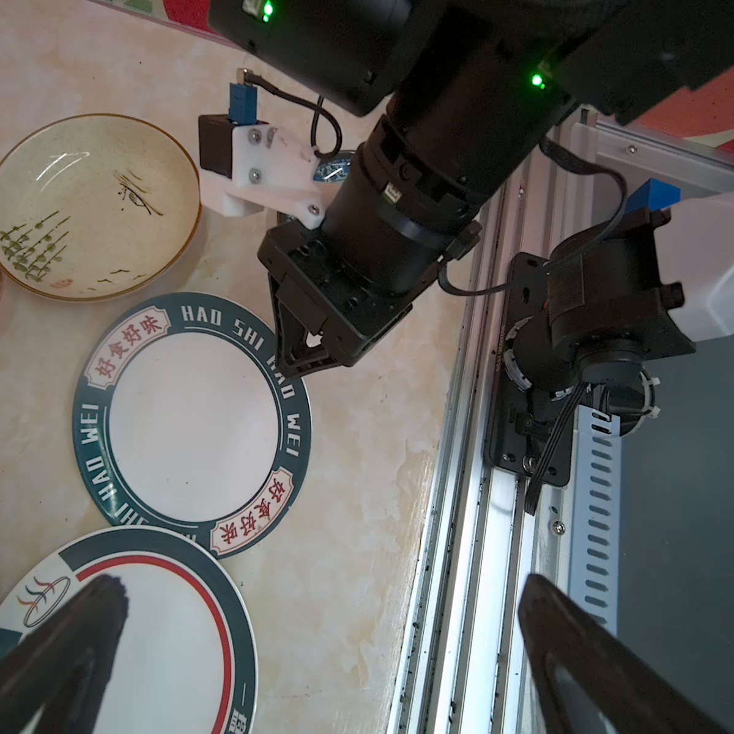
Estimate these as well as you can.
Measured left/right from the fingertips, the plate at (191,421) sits 10.0cm to the left.
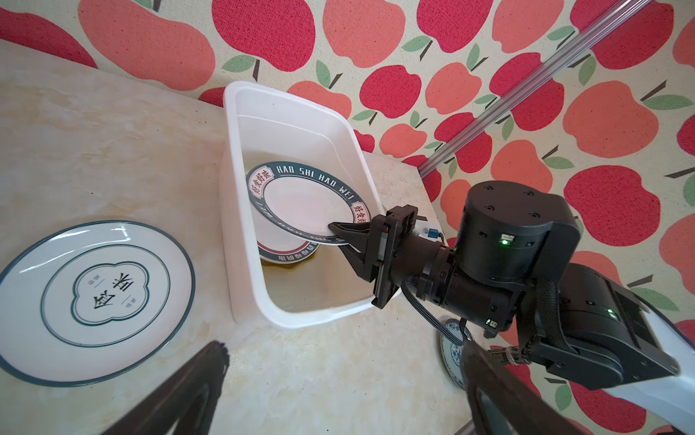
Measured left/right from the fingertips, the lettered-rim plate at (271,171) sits 9.5cm to the left.
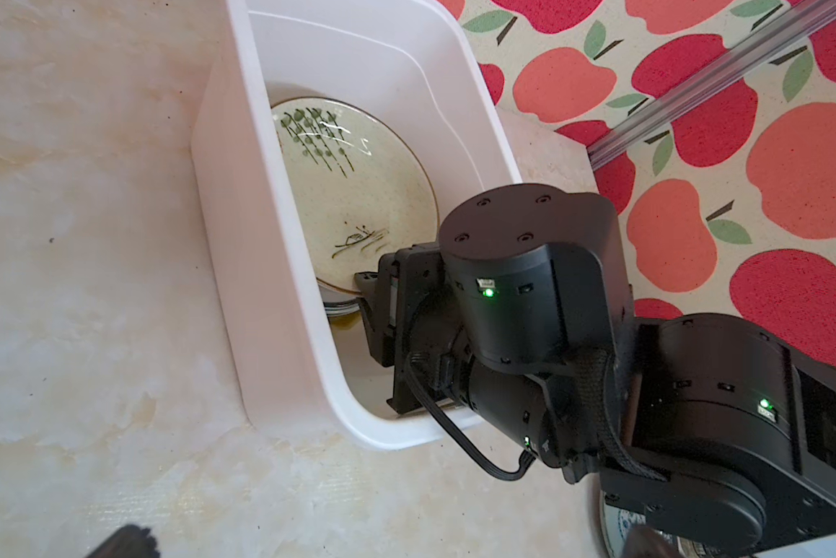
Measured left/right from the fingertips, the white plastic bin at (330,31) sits 4.1cm to the left.
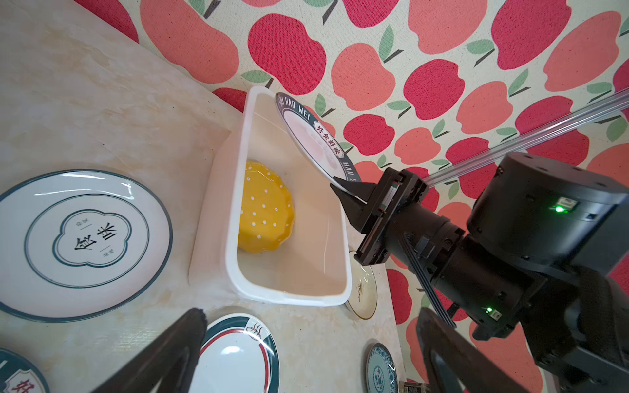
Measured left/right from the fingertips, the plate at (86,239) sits 29.1cm to the left.
